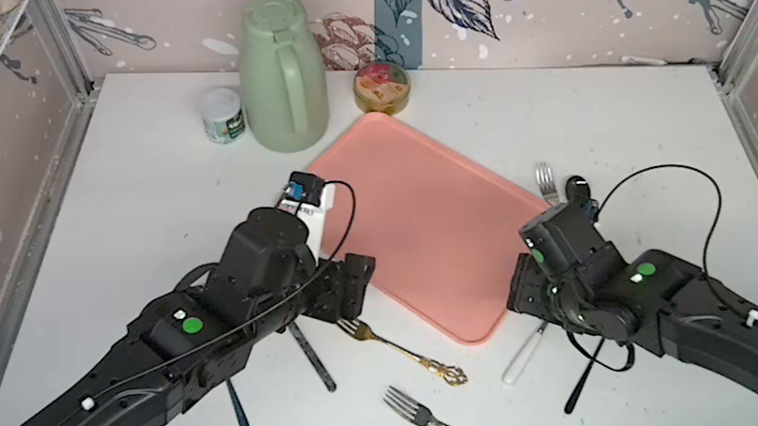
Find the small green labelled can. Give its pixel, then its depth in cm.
(224, 119), 110.7 cm
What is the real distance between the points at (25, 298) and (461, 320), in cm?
61.7
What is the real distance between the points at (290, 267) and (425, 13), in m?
0.72
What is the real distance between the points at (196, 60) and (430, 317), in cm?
63.2
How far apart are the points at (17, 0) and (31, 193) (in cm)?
38.2
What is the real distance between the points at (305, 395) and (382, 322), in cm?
14.1
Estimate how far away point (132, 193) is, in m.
1.09
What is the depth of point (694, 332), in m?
0.55
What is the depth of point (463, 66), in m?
1.25
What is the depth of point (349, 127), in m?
1.16
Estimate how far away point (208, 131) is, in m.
1.13
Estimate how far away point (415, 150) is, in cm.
113.4
